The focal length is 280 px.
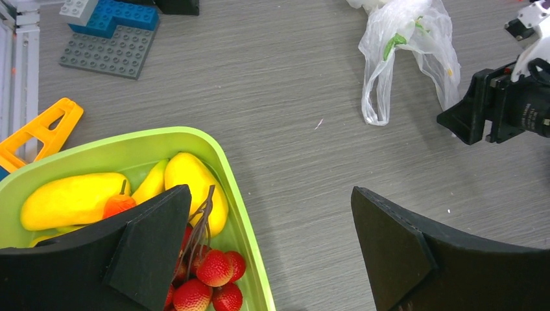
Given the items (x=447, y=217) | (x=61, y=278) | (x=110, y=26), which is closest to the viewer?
(x=61, y=278)

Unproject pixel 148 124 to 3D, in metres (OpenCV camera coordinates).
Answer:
(-0.197, -0.049, 0.436)

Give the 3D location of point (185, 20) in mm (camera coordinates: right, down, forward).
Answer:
(-164, -248, 508)

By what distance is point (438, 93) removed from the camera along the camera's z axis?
49.5 centimetres

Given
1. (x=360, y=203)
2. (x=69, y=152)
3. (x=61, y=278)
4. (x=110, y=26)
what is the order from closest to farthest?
(x=61, y=278), (x=360, y=203), (x=69, y=152), (x=110, y=26)

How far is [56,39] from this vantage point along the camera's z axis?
0.474 meters

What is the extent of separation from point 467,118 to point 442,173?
0.101 m

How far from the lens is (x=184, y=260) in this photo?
0.337 meters

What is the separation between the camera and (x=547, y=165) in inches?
18.39

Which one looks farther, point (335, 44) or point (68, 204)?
point (335, 44)

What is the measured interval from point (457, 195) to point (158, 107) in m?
0.494

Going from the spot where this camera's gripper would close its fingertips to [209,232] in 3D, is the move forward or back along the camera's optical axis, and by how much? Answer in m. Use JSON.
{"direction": "forward", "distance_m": 0.189}

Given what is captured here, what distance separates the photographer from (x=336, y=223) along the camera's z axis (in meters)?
0.409

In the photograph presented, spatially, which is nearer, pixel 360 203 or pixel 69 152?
pixel 360 203

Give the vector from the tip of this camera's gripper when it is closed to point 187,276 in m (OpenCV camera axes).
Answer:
(-0.099, 0.122, 0.175)

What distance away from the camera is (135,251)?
9.0cm

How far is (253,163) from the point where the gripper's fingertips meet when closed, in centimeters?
28.1

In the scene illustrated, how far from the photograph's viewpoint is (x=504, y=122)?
34.9 cm

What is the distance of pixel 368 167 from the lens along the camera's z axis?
0.441 meters

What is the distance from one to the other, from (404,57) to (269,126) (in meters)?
0.292

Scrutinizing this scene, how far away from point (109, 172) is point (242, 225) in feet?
0.665

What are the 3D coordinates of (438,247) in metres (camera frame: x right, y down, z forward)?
(0.042, 0.023, 0.071)

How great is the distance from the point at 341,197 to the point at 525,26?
29.0 cm

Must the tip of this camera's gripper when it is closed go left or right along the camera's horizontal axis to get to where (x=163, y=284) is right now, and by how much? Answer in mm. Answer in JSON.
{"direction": "left", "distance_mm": 42}

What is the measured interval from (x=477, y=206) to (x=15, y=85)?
768mm

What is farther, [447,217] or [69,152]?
[447,217]

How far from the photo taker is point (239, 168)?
0.424 metres
